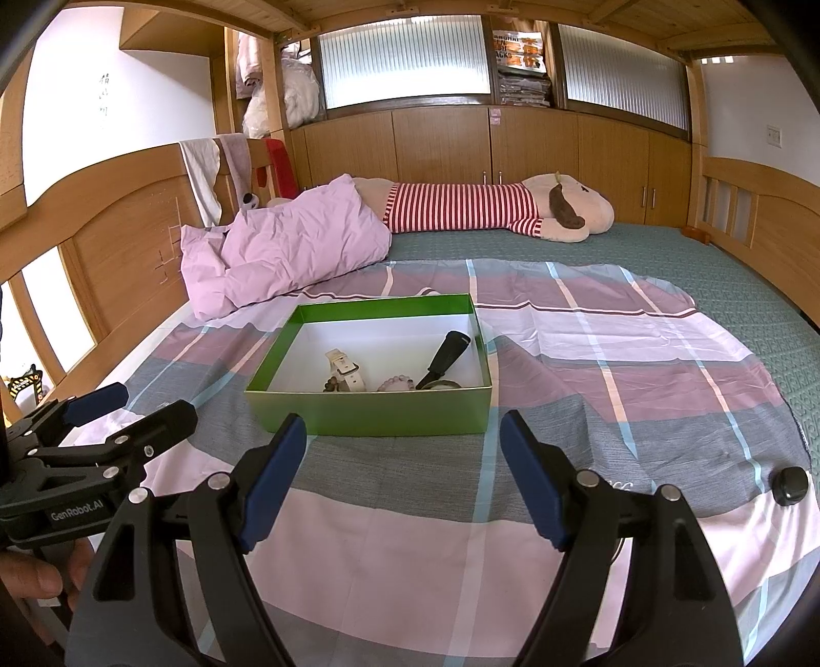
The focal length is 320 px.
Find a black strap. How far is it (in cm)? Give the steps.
Position in the image: (444, 356)
Endpoints: (433, 382), (462, 332)
Apparent size = √((462 − 433)² + (382 − 332)²) = 58 px
Physical size ≈ 8.3 cm
Distance from the camera = focal length × physical size / apparent size = 320 × 8.3 / 58 = 45.8 cm
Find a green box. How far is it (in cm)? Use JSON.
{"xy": [368, 411], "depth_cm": 32.4}
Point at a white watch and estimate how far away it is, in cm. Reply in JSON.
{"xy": [349, 372], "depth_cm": 36.9}
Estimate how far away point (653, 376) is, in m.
0.36
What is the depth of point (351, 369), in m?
0.37
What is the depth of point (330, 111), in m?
1.11
